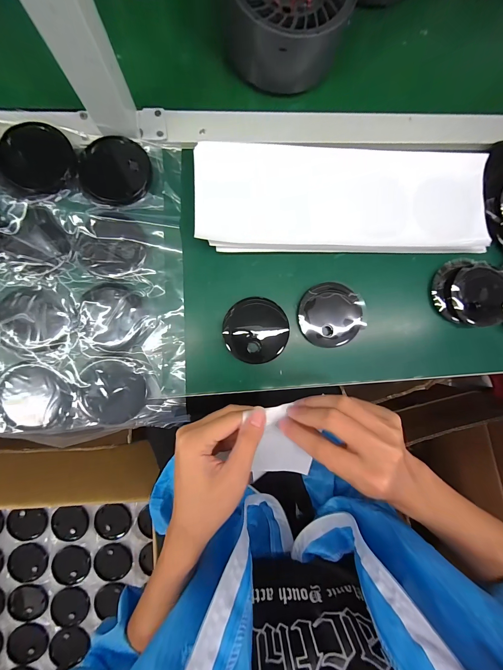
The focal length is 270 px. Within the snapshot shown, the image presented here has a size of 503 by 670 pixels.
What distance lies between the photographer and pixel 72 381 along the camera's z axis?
11.76 inches

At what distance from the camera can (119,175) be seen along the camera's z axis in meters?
0.310

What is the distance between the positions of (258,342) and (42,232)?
0.269m

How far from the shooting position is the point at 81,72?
23.7cm

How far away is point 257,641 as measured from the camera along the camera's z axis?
0.834ft

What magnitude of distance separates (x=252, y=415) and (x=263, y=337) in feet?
0.327

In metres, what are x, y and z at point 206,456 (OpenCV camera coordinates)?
(-0.041, 0.110, 0.249)

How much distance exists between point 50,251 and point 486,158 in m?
0.533

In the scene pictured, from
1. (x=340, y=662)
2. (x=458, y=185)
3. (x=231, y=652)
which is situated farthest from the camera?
(x=458, y=185)

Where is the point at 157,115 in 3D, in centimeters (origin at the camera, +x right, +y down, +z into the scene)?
(-11.2, -26.1, 32.6)

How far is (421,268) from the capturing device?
34.6cm

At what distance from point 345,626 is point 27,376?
0.398 metres

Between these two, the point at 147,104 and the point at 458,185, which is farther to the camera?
the point at 458,185

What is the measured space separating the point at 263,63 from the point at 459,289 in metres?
0.366

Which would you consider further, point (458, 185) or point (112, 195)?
point (458, 185)

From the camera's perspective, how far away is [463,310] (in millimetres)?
336

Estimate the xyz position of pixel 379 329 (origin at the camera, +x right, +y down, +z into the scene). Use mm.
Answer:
(169, -7, 360)

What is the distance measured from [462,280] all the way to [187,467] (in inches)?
14.82

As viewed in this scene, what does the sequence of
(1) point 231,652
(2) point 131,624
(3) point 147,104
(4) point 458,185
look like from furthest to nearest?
(4) point 458,185 → (3) point 147,104 → (2) point 131,624 → (1) point 231,652

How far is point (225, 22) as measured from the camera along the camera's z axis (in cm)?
31.6

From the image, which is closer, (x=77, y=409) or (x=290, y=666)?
(x=290, y=666)

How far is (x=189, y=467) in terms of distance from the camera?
0.795ft

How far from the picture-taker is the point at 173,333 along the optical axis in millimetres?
318
